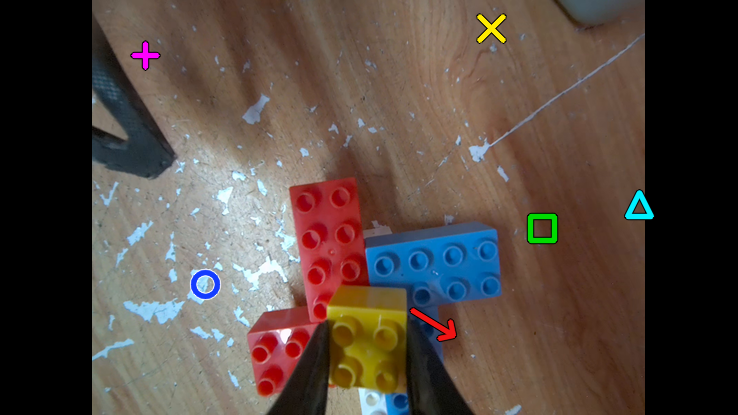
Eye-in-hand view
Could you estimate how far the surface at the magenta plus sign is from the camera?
13.0 cm
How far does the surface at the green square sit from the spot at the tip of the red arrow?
8.3 cm
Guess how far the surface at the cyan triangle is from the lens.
13.9 cm
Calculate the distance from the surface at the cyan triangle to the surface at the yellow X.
13.2 cm
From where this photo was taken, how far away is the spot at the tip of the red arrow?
15.0 cm
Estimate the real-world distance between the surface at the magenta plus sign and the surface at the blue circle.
12.8 cm
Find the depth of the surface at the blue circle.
14.6 cm
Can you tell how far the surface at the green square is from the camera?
14.1 cm
